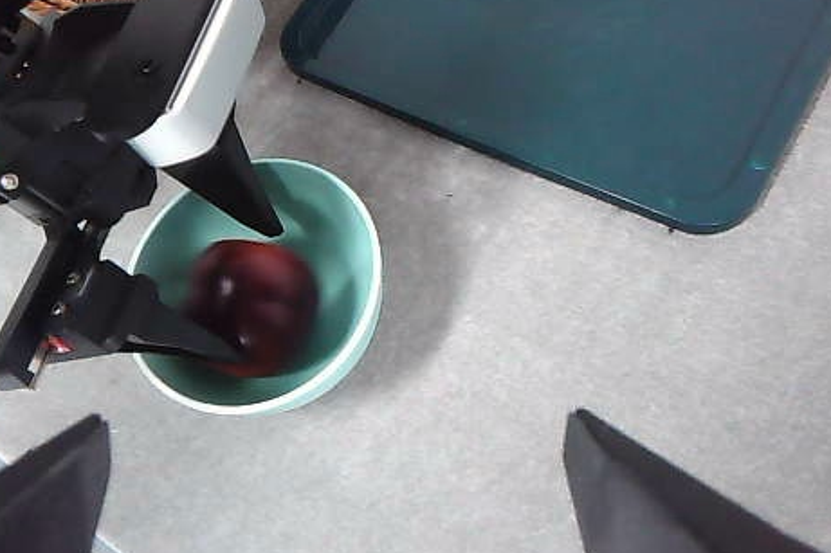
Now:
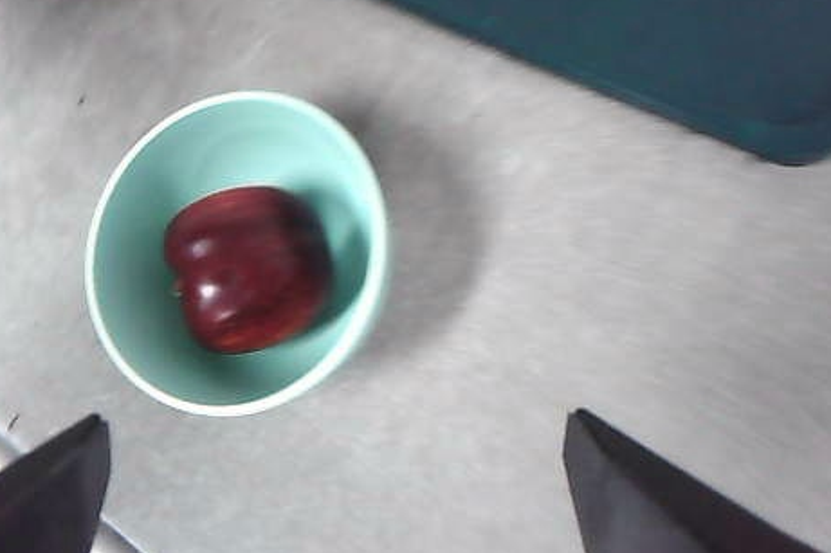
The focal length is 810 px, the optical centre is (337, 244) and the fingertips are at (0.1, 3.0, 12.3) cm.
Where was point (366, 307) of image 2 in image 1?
[358, 337]
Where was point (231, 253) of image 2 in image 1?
[244, 287]
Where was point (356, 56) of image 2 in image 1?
[351, 148]
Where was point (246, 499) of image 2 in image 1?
[243, 516]
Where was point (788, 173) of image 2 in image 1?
[696, 240]
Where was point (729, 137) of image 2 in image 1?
[650, 213]
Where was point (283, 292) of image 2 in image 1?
[288, 318]
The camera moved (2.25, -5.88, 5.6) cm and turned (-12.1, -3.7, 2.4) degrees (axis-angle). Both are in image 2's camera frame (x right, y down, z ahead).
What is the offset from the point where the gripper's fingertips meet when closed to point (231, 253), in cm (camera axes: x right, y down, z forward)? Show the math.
Same point in image 1: (244, 287)
Lens distortion: small
Without the rotation = (244, 287) rotated by (12.1, 3.7, -2.4) degrees = (294, 118)
Shift in y = 118 - 253 = -135 px
Pixels from centre = 118 - 244 = -126 px
Depth = (focal length * move down - pixels from centre * move ahead) / shift = (810 * (-5.88) - (-126) * 5.6) / (-135) = (-4762.8 - (-705.6)) / (-135) = -4057.2 / (-135) = 30.1 cm
Right of the camera = (x - centre x) * depth / focal length = (231 - 337) * 30.1 / 810 = -3.9 cm
Down from the camera = (y - centre y) * depth / focal length = (253 - 244) * 30.1 / 810 = 0.3 cm
Offset = (right, down, depth) - fingertips = (-3.9, 0.3, 30.1) - (0.1, 3.0, 12.3) = (-4.0, -2.7, 17.8) cm
Is that point where the fingertips would close? no
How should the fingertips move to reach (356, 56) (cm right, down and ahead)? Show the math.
Same point in image 1: (351, 148)
Lens distortion: small
Without the rotation = (351, 148) rotated by (12.1, 3.7, -2.4) degrees = (398, -35)
Shift in y = -35 - 56 = -91 px
Pixels from centre = -35 - 244 = -279 px
Depth = (focal length * move down - pixels from centre * move ahead) / shift = (810 * (-5.88) - (-279) * 5.6) / (-91) = (-4762.8 - (-1562.4)) / (-91) = -3200.4 / (-91) = 35.2 cm
Right of the camera = (x - centre x) * depth / focal length = (356 - 337) * 35.2 / 810 = 0.8 cm
Down from the camera = (y - centre y) * depth / focal length = (56 - 244) * 35.2 / 810 = -8.2 cm
Offset = (right, down, depth) - fingertips = (0.8, -8.2, 35.2) - (0.1, 3.0, 12.3) = (0.7, -11.2, 22.9) cm
Is that point where the fingertips would close? no
